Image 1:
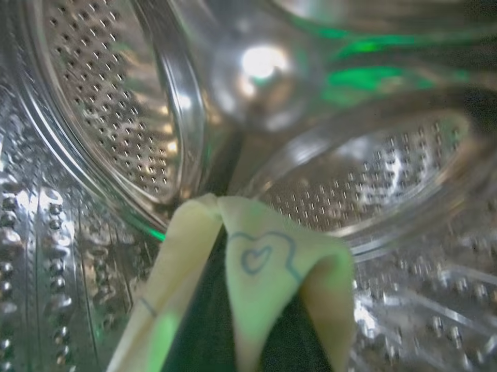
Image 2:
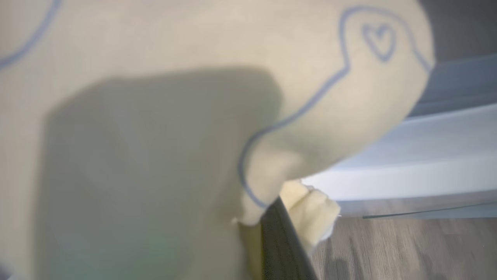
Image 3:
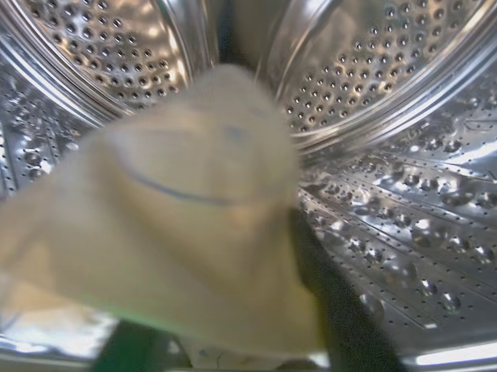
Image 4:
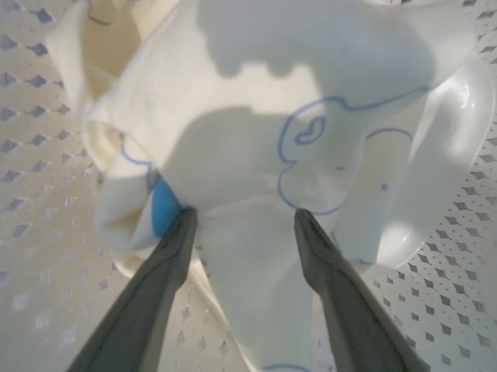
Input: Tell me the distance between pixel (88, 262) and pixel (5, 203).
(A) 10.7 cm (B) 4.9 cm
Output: B
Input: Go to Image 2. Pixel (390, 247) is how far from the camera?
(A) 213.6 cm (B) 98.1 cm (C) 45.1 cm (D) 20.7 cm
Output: C
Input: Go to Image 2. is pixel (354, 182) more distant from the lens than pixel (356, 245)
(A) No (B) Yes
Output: A
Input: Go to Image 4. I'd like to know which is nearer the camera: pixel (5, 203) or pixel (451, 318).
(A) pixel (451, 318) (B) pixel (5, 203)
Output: B
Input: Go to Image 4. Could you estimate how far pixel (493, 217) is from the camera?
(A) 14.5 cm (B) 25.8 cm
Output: A
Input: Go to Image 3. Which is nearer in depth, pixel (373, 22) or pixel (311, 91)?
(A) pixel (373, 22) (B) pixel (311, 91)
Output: A
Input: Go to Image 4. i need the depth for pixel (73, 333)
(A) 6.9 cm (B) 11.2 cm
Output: B
